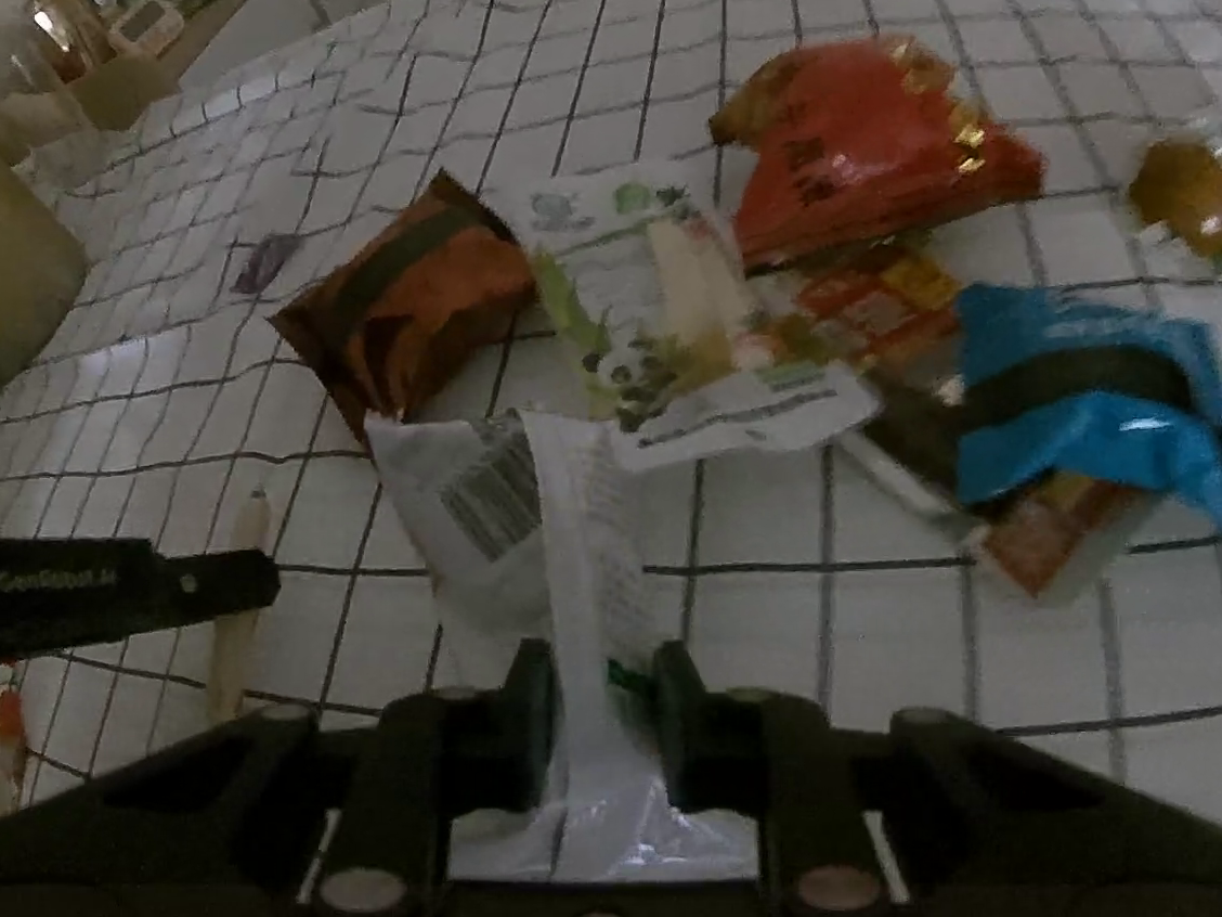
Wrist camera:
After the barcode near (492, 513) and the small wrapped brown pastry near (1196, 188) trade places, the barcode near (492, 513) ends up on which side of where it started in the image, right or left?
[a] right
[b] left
a

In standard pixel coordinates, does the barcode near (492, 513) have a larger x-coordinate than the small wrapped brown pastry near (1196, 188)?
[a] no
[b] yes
a

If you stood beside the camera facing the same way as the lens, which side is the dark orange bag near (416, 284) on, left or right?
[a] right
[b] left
b

